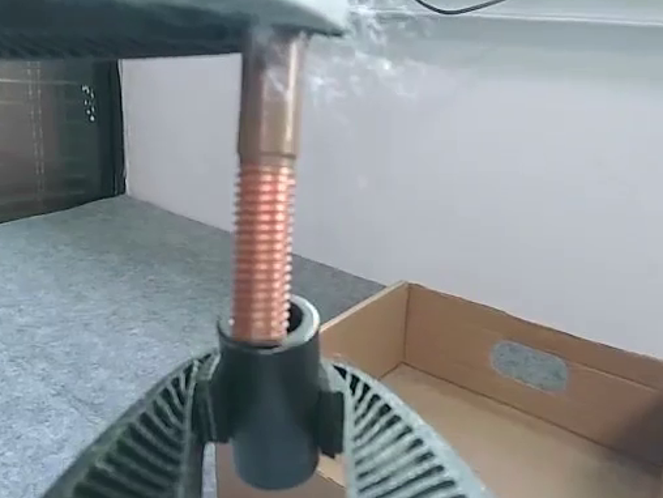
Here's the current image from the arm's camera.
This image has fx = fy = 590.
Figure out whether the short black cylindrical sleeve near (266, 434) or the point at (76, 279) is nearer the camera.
The short black cylindrical sleeve near (266, 434).
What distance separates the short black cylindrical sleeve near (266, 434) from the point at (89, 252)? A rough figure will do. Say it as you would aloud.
Fifty-four centimetres.
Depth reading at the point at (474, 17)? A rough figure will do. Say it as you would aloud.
Forty-five centimetres.
